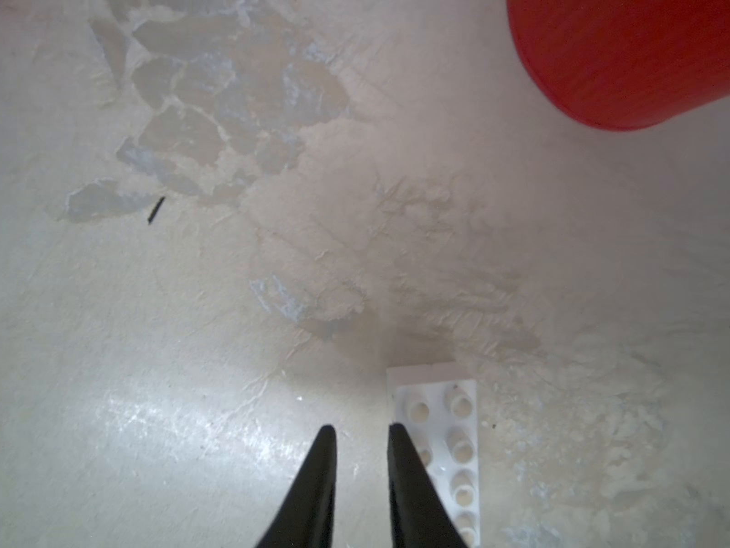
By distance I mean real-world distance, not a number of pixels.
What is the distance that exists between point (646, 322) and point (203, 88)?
0.219m

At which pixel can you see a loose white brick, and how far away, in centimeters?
(451, 426), 12.5 centimeters

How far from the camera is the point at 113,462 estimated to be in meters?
0.128

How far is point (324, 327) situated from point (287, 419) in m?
0.041

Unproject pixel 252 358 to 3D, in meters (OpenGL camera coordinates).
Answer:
(-0.048, -0.033, -0.130)

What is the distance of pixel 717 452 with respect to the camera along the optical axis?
15.6 centimetres

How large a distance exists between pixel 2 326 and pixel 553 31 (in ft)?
0.775

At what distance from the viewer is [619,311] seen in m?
0.145

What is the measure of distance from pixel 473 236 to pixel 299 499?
0.111 metres

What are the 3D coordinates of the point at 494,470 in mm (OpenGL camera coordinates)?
(60, -86, -145)

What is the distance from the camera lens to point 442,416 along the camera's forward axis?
0.125 m

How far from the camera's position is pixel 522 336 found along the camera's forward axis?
0.463 ft

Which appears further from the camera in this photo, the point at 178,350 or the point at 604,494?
the point at 604,494

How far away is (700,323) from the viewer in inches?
5.90

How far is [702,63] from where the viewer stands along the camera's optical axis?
9.4 centimetres

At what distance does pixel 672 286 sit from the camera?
5.79 inches

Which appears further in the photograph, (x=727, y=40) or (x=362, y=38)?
(x=362, y=38)

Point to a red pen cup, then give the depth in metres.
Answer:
(640, 61), 0.101 metres

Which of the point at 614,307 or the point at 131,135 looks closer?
the point at 131,135
